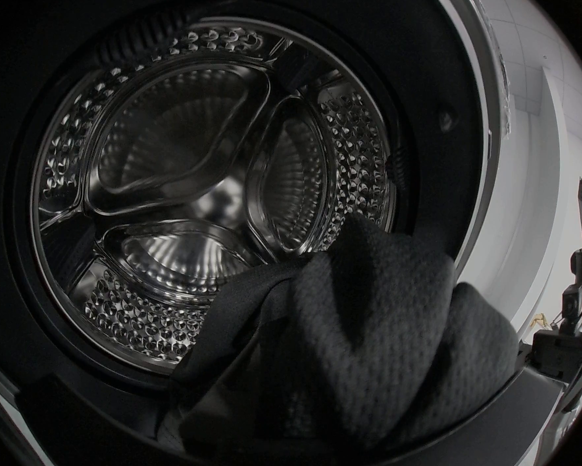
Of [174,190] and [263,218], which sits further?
[263,218]

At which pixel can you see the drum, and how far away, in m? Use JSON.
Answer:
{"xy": [166, 185], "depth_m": 0.246}

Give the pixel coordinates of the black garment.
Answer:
(377,330)

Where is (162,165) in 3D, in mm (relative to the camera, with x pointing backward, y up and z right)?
(-238, 118, -219)

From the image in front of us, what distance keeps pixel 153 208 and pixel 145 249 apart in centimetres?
8.6

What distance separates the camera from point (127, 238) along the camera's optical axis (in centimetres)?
24.4

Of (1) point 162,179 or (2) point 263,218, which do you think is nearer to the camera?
(1) point 162,179

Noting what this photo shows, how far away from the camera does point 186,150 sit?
0.249 metres

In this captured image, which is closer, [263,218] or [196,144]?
[196,144]

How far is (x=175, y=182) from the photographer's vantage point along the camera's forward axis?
0.252m

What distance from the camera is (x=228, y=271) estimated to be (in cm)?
35.7

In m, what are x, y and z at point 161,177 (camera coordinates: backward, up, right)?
(-0.240, 0.097, -0.220)

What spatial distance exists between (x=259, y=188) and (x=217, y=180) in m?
0.081

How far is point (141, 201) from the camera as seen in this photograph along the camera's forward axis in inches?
9.21

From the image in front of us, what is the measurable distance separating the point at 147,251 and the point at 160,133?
0.716 feet

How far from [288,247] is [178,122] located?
0.350 m

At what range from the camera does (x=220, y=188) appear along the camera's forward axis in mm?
288

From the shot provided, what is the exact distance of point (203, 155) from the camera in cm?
26.1

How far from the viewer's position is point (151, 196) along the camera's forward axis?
0.784 ft
